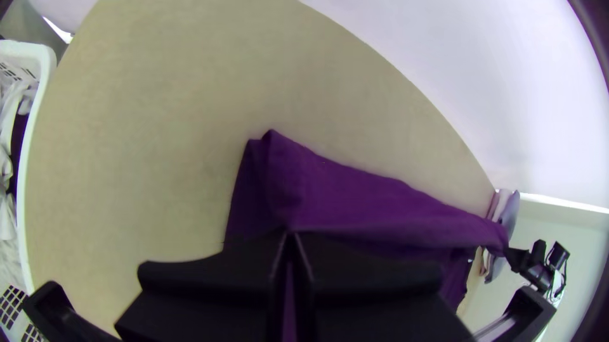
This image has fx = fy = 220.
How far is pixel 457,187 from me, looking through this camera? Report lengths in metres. 0.326
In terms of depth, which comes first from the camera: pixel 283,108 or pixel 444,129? pixel 283,108
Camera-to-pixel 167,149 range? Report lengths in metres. 0.146
